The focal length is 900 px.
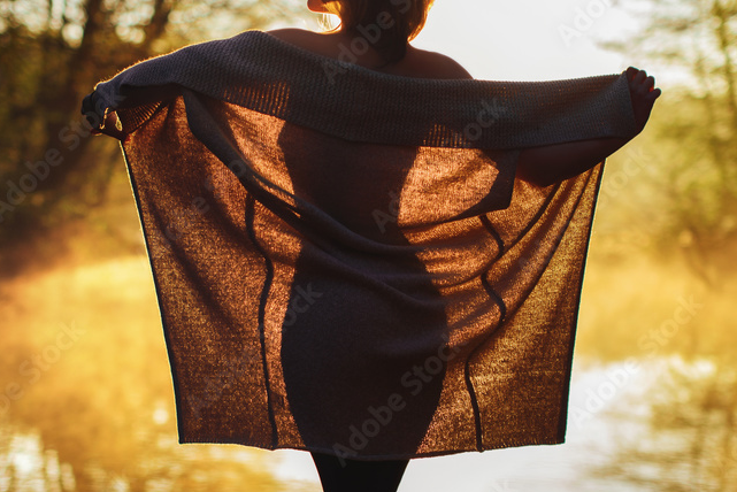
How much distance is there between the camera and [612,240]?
62.4 feet

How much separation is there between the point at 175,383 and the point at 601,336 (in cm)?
839

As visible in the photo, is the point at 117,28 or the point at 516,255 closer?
the point at 516,255

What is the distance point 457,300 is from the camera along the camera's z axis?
230cm

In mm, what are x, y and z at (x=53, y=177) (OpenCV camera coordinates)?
(-3762, -814, 10512)

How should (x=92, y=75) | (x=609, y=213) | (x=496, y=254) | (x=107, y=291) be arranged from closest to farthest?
(x=496, y=254)
(x=92, y=75)
(x=107, y=291)
(x=609, y=213)

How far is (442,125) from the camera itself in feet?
7.17

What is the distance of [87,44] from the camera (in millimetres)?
9819

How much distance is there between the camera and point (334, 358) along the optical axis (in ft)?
6.77

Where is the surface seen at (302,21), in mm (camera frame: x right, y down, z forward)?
(-808, -2776, 10966)

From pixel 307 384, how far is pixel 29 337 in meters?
7.37

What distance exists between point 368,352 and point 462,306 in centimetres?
35

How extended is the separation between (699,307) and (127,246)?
28.0 feet

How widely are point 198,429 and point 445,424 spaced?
0.64 metres

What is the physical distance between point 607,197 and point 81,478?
14.8 metres

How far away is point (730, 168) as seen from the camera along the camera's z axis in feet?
45.2

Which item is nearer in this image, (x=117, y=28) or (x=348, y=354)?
(x=348, y=354)

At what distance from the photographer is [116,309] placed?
1123cm

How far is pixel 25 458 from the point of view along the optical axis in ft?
15.5

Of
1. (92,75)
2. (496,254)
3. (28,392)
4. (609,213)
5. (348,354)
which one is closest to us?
(348,354)

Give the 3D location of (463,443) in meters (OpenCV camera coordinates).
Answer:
(0.24, 0.51, 2.38)

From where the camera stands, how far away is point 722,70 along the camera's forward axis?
39.1 feet

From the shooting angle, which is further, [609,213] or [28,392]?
[609,213]
